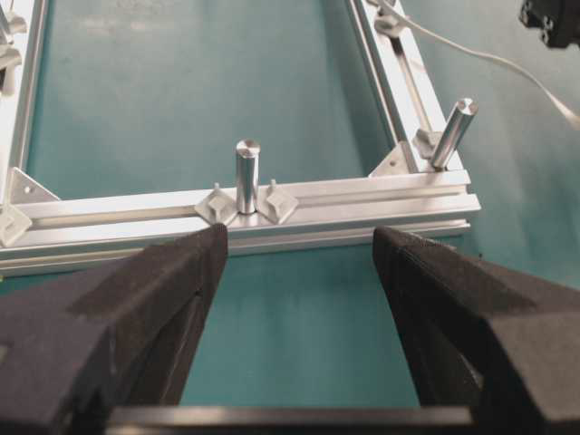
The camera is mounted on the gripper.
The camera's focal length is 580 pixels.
the surface at [522, 395] z-depth = 79 mm
the surface at [152, 224] z-depth = 329 mm
the surface at [43, 265] z-depth = 327 mm
the surface at [189, 50] z-depth = 446 mm
the surface at [572, 341] z-depth = 89 mm
